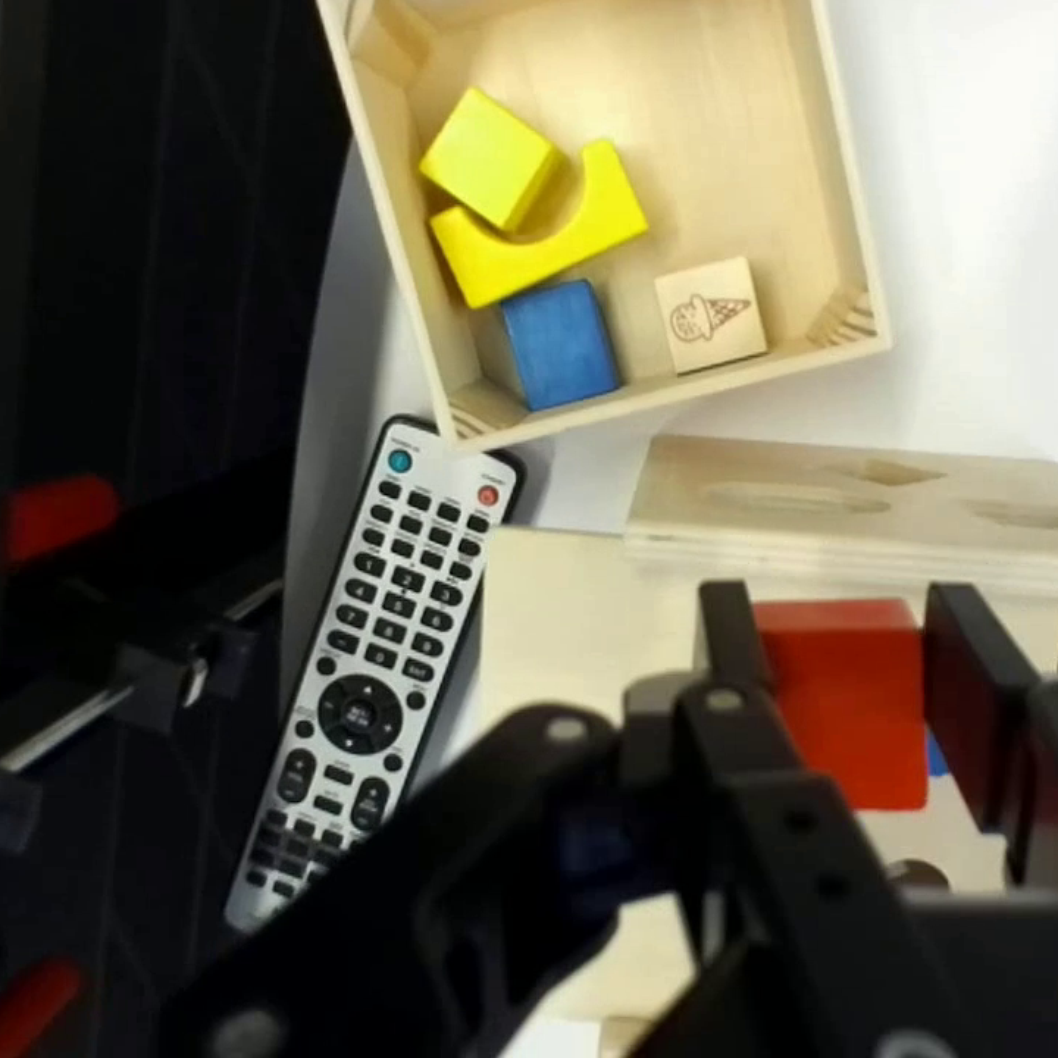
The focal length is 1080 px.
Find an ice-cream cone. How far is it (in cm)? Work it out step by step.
Position in the image: (717, 312)
Opposite edges: (667, 325), (759, 304)
Span in the image = √((759 − 667)² + (325 − 304)²) = 94 px
Physical span ≈ 2.9 cm
Depth = focal length × physical span / span in the image = 1080 × 2.9 / 94 = 33.3 cm
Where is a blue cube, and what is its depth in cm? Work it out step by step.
Position in the image: (560, 344)
Opposite edges: (506, 357), (608, 331)
Span in the image = √((608 − 506)² + (357 − 331)²) = 105 px
Physical span ≈ 3.4 cm
Depth = focal length × physical span / span in the image = 1080 × 3.4 / 105 = 35.0 cm
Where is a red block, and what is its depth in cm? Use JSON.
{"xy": [845, 733], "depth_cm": 16.3}
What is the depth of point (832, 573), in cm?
23.3
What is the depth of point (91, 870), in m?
1.29
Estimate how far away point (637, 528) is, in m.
0.23
